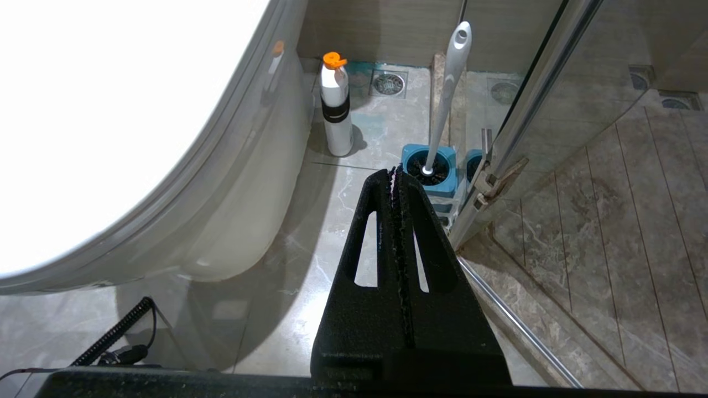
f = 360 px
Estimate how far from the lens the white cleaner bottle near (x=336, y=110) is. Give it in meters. 0.703 meters.
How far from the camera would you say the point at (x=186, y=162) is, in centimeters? 35.5 centimeters.
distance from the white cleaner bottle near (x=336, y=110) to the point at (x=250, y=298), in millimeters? 407 millimeters.
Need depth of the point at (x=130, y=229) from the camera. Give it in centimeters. 33.6 centimeters.
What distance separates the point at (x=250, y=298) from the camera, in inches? 27.6 inches.
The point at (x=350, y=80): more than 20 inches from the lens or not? Yes.
